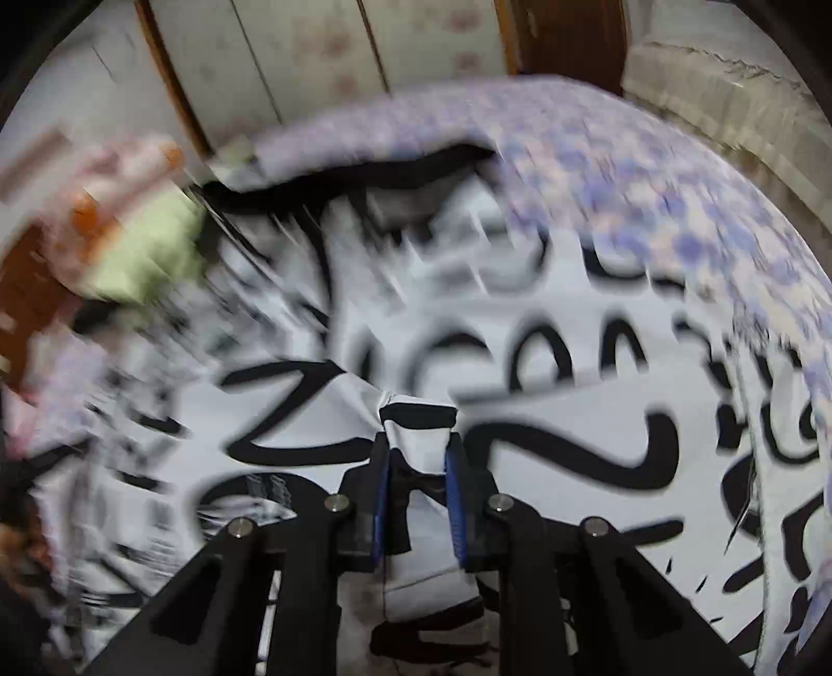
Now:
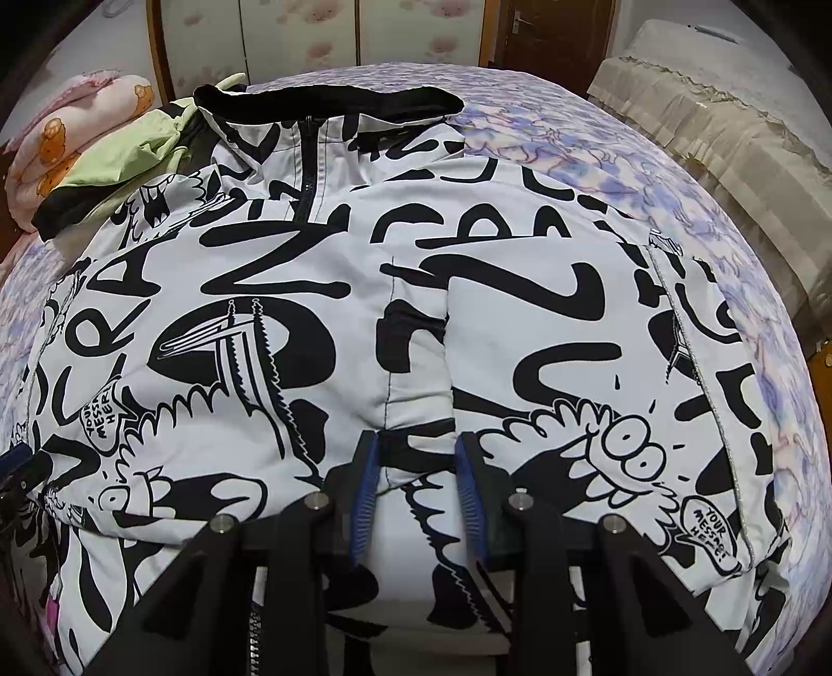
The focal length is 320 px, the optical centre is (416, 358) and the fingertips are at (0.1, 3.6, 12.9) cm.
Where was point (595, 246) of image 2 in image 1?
[674, 375]
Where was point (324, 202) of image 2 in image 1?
[352, 330]
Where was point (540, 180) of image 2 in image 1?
[605, 264]
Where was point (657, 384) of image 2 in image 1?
[714, 557]
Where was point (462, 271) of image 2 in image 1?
[508, 435]
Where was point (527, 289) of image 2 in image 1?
[584, 465]
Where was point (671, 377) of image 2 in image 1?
[731, 545]
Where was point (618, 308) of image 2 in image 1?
[691, 464]
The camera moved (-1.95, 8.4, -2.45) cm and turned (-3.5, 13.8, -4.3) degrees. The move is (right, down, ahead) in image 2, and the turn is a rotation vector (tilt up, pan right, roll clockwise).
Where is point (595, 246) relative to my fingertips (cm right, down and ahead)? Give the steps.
Same point in image 1: (674, 375)
Lens distortion: too large to triangulate
Depth ~ 18.4 cm
Right of the camera ~ 12.1 cm
Down from the camera ~ -7.6 cm
Offset = (right, down, depth) - fingertips = (12.1, -7.6, 18.4) - (0.1, 3.6, 12.9) = (12.0, -11.2, 5.5) cm
Between the fingers? no
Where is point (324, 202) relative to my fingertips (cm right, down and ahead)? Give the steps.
Same point in image 1: (352, 330)
Lens distortion: too large to triangulate
Depth ~ 21.7 cm
Right of the camera ~ -7.1 cm
Down from the camera ~ -11.9 cm
Offset = (right, down, depth) - fingertips = (-7.1, -11.9, 21.7) - (0.1, 3.6, 12.9) = (-7.2, -15.5, 8.8) cm
Between the fingers? no
